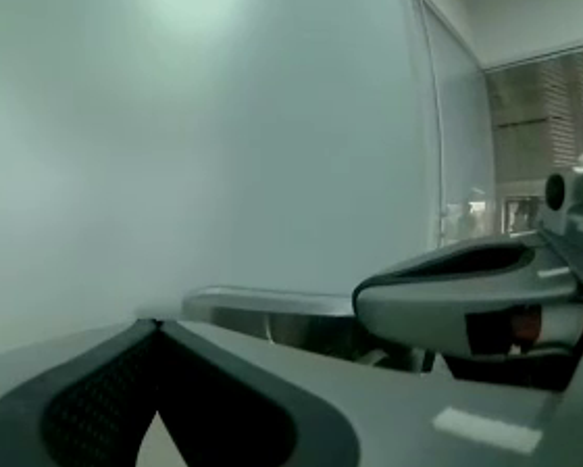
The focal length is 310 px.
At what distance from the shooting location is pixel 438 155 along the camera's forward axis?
1633 mm

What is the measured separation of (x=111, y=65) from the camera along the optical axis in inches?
17.43

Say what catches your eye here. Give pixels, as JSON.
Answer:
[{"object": "handle", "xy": [277, 307]}, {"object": "door", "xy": [113, 44]}]

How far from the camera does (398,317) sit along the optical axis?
0.153 m

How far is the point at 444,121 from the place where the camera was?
5.617 feet

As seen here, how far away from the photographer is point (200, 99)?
22.79 inches

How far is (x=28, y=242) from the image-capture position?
1.219 feet

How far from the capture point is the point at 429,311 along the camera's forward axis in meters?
0.145

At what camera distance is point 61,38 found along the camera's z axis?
37.3cm
